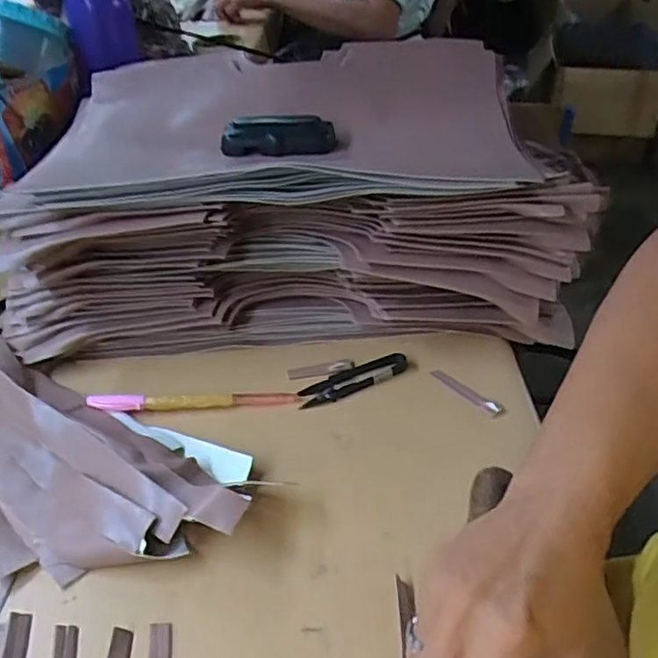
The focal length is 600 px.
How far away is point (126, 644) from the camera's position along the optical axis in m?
0.33

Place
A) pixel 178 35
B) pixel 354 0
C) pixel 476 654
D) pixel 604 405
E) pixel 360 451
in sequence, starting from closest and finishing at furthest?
pixel 476 654 → pixel 604 405 → pixel 360 451 → pixel 178 35 → pixel 354 0

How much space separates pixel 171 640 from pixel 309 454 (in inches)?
5.87

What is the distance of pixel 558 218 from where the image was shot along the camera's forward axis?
0.46m

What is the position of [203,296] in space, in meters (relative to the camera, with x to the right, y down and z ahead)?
(-0.107, -0.027, 0.511)

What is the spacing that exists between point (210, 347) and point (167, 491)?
17.8 centimetres

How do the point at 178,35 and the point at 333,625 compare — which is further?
the point at 178,35

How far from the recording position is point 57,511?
15.35 inches

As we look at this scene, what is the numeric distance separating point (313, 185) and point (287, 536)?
0.26m

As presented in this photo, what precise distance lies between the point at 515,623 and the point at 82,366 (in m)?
0.41

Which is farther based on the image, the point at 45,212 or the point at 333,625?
the point at 45,212

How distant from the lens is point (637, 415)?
292 millimetres

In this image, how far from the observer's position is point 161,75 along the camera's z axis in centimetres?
66.6

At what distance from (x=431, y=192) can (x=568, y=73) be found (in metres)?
2.51

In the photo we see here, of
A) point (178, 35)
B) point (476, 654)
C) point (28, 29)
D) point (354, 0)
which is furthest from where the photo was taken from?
point (354, 0)

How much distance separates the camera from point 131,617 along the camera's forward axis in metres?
0.34

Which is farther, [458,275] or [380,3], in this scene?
[380,3]

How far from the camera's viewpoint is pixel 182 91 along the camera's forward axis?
0.66 meters

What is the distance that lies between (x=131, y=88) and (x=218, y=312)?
32.1 centimetres

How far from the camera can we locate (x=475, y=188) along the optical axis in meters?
0.46

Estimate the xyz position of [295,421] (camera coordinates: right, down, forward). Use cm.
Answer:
(-2.6, 7.1, 45.8)

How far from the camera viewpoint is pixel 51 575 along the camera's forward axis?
360mm

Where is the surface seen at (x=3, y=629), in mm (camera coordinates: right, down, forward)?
(-182, 168, 335)
